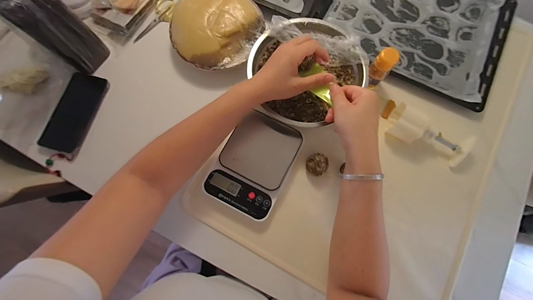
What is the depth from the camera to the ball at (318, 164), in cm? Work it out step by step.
Edges: (317, 152), (317, 176)
Physical size parallel to the image plane ≈ 4.4 cm
Apparent size = 176 - 152 = 24 px
Focal length ≈ 240 px
Distance = focal length · physical size / apparent size = 240 · 4.4 / 24 = 44.0 cm
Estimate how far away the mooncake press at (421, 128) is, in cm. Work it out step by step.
Edges: (381, 112), (468, 154)
Physical size parallel to the image plane ≈ 18.2 cm
Apparent size = √((468 - 381)² + (154 - 112)²) = 97 px
Distance = focal length · physical size / apparent size = 240 · 18.2 / 97 = 45.0 cm
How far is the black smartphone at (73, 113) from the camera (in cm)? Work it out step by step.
Edges: (95, 76), (55, 150)
Physical size parallel to the image plane ≈ 17.0 cm
Apparent size = √((95 - 55)² + (150 - 76)²) = 84 px
Distance = focal length · physical size / apparent size = 240 · 17.0 / 84 = 48.6 cm
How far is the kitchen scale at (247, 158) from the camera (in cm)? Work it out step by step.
Edges: (275, 119), (231, 207)
Physical size parallel to the image plane ≈ 18.1 cm
Apparent size = √((275 - 231)² + (207 - 119)²) = 98 px
Distance = focal length · physical size / apparent size = 240 · 18.1 / 98 = 44.3 cm
